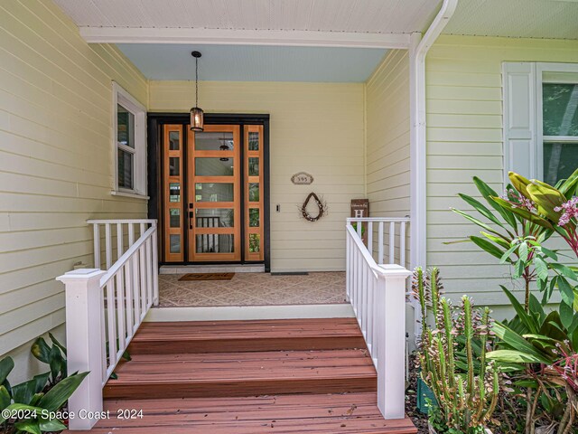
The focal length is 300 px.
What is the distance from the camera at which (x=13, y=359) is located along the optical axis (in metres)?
2.07

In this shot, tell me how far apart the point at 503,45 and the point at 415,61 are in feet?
3.12

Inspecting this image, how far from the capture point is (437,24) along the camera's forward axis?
2428mm

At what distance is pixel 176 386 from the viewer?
210 centimetres

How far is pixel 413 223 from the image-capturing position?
2854 millimetres

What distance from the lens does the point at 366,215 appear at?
423cm

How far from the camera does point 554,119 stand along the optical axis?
2951mm

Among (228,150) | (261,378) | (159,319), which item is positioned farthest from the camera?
(228,150)

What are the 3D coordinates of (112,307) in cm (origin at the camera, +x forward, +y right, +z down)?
(212, -126, 65)

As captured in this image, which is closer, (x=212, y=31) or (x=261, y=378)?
(x=261, y=378)

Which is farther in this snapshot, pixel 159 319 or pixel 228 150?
pixel 228 150

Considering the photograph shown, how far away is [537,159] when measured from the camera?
2.88m

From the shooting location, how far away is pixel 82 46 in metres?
2.80

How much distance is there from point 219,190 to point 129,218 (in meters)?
1.28

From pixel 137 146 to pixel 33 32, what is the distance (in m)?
1.89

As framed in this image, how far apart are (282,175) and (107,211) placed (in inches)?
90.0

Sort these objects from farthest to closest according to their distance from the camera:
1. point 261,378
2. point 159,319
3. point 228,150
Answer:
point 228,150, point 159,319, point 261,378

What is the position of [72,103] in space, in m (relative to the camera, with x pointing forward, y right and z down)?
(2.68, -1.95, -1.02)

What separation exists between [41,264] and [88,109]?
5.06ft

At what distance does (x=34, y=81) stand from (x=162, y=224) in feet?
7.99

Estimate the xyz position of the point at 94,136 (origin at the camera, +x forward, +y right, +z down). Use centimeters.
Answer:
(302, -198, -82)

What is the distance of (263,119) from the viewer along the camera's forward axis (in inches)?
170
